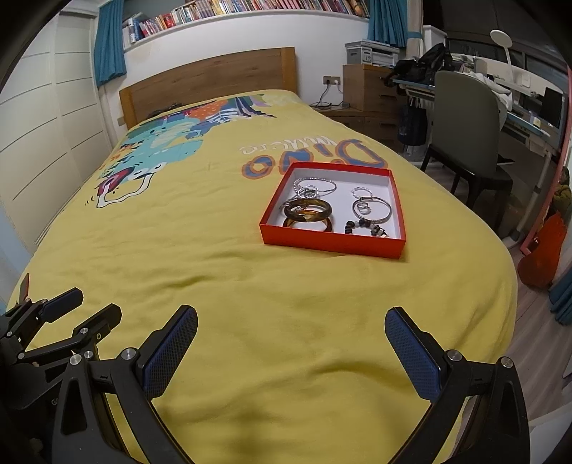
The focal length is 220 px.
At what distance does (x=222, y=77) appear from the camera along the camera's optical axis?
1345mm

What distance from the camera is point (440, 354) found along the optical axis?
60 mm

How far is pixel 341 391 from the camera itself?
15.6 centimetres

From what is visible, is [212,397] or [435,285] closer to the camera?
[212,397]

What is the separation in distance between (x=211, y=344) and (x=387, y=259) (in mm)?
241

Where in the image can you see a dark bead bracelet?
(365, 227)

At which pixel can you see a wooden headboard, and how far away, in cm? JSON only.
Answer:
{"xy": [211, 80], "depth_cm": 133.6}

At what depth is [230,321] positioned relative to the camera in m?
0.23

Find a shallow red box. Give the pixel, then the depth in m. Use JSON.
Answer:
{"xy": [334, 244], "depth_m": 0.290}

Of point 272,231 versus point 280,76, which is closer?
point 272,231

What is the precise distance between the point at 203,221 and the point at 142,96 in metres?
1.85

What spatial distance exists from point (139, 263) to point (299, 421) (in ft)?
1.08

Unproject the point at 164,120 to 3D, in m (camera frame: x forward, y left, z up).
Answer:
(1.178, 0.891, 0.868)

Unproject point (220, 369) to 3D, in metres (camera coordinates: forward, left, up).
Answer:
(0.183, 0.070, -0.123)

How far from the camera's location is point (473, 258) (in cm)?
25.8

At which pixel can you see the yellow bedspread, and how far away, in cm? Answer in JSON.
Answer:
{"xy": [229, 271], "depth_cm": 28.5}

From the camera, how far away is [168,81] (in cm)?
122.6

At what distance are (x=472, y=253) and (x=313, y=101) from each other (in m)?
1.94

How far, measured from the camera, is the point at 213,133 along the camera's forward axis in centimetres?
82.8

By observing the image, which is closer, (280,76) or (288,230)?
(288,230)

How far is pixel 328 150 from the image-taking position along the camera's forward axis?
0.55 metres

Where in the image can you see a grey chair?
[465,125]
